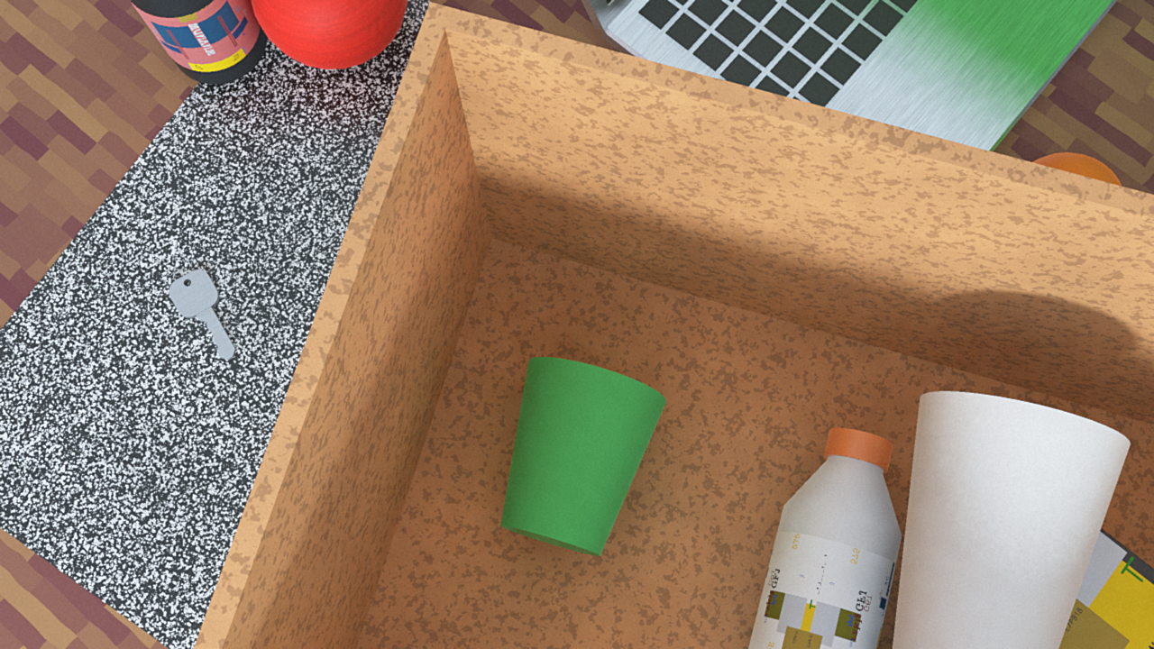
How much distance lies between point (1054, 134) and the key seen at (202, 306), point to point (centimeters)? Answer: 46.0 centimetres
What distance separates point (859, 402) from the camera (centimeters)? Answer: 56.8 centimetres
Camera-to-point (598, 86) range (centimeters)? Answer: 38.8 centimetres
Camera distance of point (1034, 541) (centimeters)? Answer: 41.4 centimetres
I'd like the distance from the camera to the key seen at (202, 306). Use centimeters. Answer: 58.0 centimetres
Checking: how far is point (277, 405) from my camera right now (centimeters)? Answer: 57.1 centimetres
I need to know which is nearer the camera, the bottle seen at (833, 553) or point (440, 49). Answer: point (440, 49)
